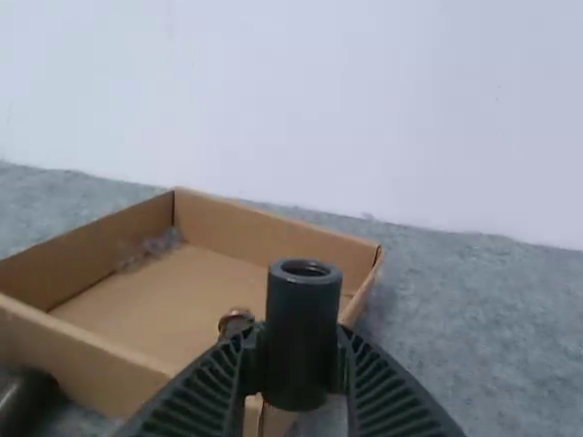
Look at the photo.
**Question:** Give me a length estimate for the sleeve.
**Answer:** 4.0 centimetres

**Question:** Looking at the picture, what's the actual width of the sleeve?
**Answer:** 1.9 centimetres

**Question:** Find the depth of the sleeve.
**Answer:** 11.3 centimetres

